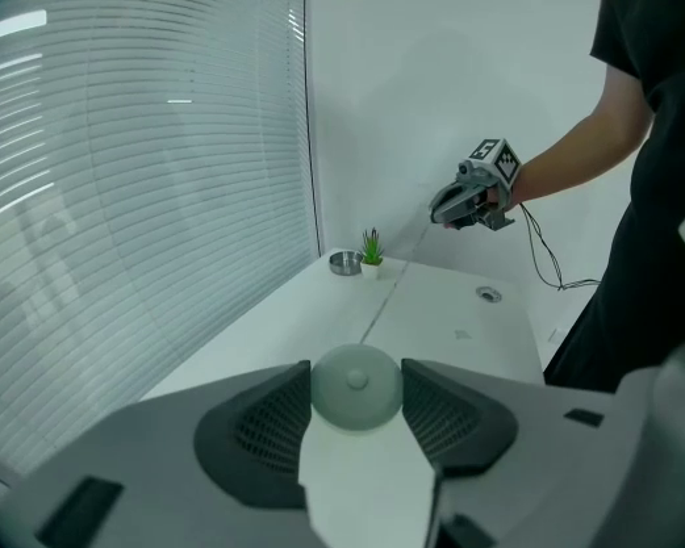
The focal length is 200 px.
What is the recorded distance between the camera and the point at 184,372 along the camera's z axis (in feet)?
1.00

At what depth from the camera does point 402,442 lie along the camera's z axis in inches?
8.13

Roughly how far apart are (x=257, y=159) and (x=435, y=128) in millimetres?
619

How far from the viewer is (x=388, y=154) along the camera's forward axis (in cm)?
69.3

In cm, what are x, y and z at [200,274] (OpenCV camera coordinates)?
(-30.2, 0.3, 37.5)

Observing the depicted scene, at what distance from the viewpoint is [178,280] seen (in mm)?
333

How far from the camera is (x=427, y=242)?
2.596 ft

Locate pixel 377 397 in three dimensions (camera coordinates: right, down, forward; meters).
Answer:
(0.018, 0.067, 0.097)

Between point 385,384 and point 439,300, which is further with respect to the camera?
point 439,300

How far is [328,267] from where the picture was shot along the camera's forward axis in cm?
58.1

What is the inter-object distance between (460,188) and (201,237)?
1.723 ft

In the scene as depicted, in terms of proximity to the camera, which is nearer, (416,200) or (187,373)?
(187,373)

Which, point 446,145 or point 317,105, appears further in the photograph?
point 446,145

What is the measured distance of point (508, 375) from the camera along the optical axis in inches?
9.77

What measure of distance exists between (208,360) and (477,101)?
1053 millimetres

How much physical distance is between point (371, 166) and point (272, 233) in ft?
1.66

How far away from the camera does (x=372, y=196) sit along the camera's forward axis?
80.9 cm

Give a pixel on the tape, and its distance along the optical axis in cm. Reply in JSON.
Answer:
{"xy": [489, 295], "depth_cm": 41.7}
